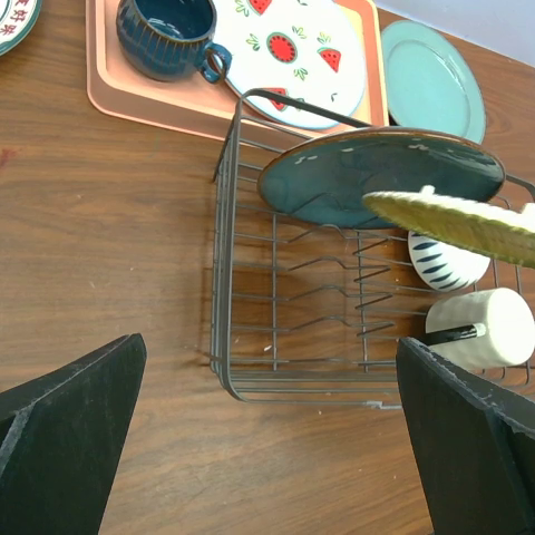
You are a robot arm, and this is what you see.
Which should be considered farther from the gripper's fingertips, the dark teal plate at 315,183 or the white plate at 297,49?
The white plate.
In this wrist-camera shot, is the white plate at 297,49 to the right or the left of the tray at 192,106?
Right.
